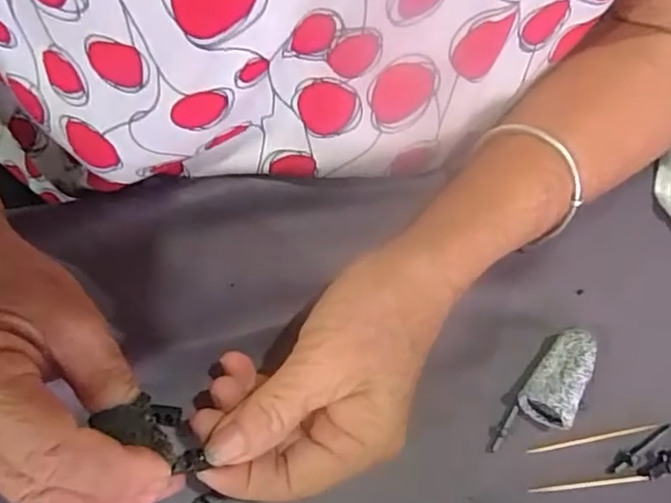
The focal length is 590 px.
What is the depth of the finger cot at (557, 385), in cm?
27.5
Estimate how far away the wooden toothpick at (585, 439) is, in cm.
27.6
